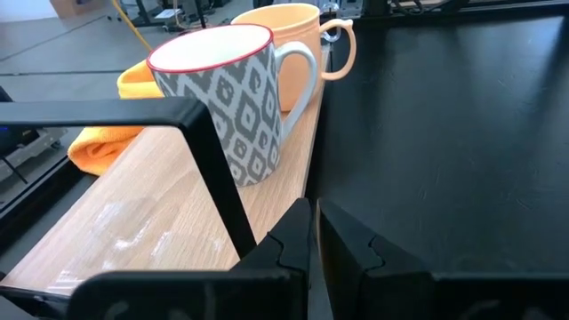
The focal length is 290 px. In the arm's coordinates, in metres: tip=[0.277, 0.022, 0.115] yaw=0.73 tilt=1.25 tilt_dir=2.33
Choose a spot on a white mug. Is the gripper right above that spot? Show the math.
White mug: pixel (226, 98)
Going straight down, the gripper lands: below the picture
Offset right in the picture ≈ -0.044 m
Offset up in the picture ≈ 0.081 m
Picture right, in the arm's axes = (cos(yaw), sin(yaw)) = (cos(0.73), sin(0.73)) = (0.745, 0.667)
Picture up, in the arm's axes = (-sin(yaw), cos(yaw)) = (-0.667, 0.745)
Move = offset right · picture right + offset up · picture up = -0.044 · (0.745, 0.667) + 0.081 · (-0.667, 0.745) = (-0.087, 0.031) m
New position = tip + move = (0.277, 0.022) + (-0.087, 0.031) = (0.190, 0.053) m
Distance to move = √((-0.087)² + 0.031²) = 0.092 m
Lined up (within 0.02 m)? 0.092 ≥ 0.02, so no
